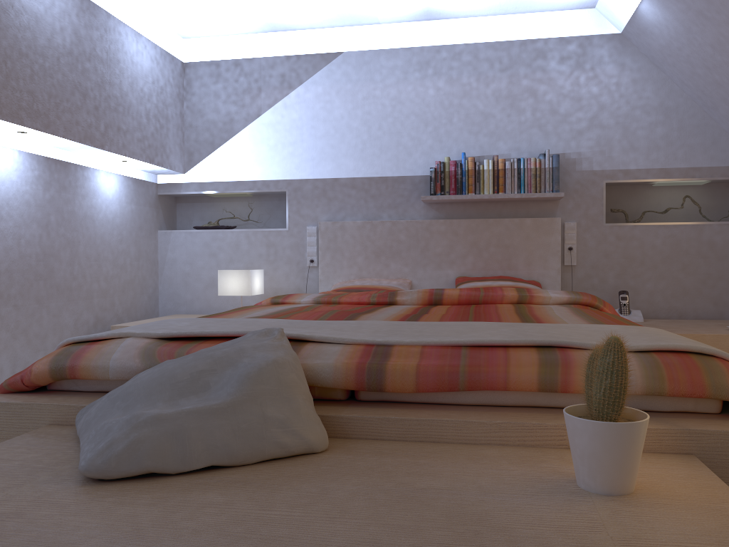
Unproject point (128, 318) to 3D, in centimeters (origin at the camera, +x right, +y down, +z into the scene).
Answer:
(-164, 31, 438)

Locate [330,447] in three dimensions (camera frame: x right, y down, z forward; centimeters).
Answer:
(-7, 38, 137)

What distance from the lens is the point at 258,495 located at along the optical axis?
42.9 inches

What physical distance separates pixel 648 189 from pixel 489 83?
1.35 metres

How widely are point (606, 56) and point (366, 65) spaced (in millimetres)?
1615

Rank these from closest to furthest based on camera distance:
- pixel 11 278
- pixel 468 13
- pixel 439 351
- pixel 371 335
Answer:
1. pixel 439 351
2. pixel 371 335
3. pixel 11 278
4. pixel 468 13

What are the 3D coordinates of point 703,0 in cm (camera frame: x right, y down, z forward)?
(170, -137, 317)

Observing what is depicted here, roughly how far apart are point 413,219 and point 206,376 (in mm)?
3193

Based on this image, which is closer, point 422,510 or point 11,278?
point 422,510

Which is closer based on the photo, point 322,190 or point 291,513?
point 291,513

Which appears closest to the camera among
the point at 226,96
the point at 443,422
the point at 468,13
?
the point at 443,422

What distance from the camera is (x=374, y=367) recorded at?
1.52 m

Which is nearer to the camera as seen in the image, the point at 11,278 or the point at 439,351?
the point at 439,351

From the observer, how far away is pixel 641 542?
901 millimetres

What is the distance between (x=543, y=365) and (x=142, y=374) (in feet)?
3.02

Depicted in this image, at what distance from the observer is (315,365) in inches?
60.7

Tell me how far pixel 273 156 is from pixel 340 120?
555 millimetres

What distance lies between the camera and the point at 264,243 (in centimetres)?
464

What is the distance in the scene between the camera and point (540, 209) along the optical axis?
14.0ft

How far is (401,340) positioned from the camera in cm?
164

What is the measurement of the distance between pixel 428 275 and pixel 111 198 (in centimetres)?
218

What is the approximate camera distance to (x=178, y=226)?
16.7 feet

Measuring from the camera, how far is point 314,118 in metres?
4.55
